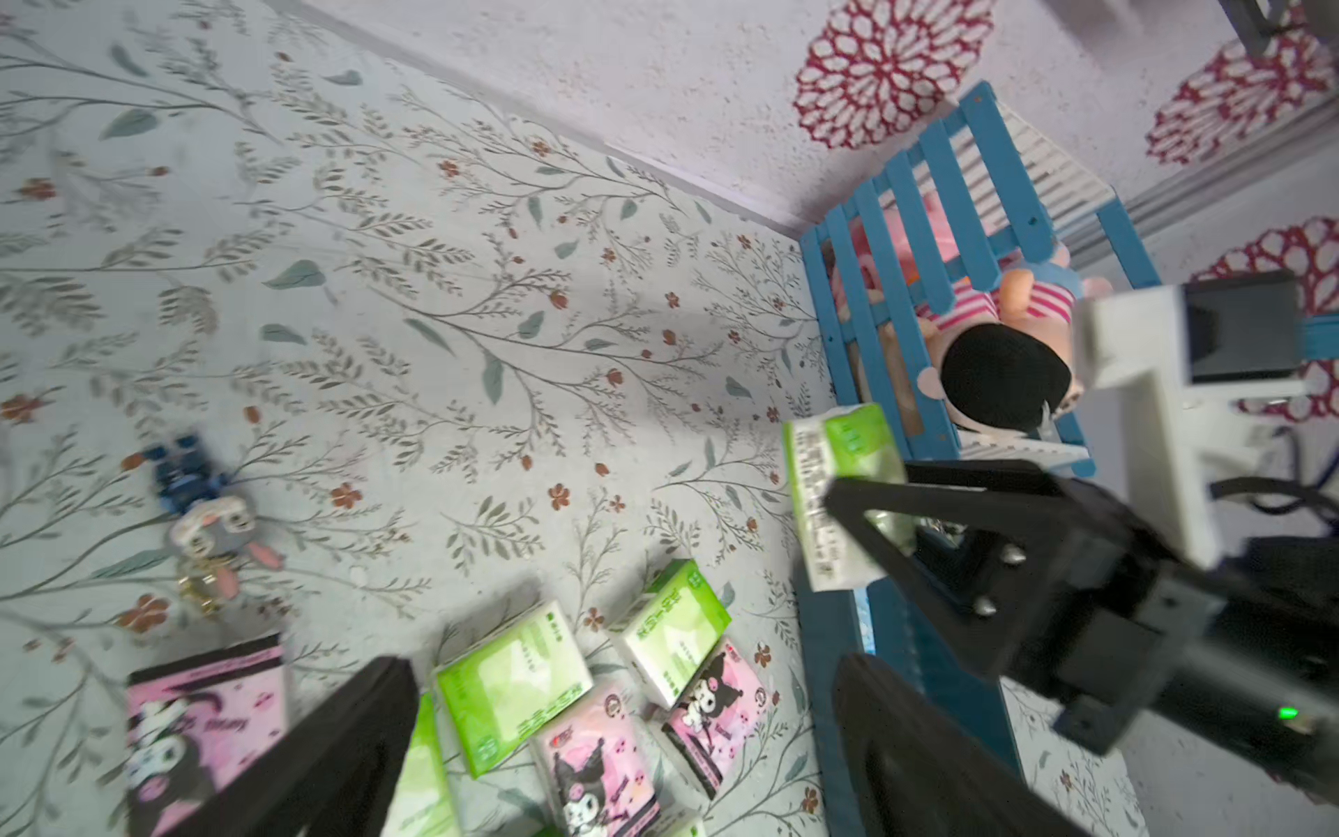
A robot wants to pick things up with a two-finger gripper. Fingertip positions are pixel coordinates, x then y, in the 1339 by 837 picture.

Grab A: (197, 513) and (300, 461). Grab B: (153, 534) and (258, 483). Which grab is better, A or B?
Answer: B

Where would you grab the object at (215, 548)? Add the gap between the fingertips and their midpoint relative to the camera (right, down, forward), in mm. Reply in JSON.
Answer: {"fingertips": [[147, 543], [266, 484]], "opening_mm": 49, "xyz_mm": [-213, 45, 233]}

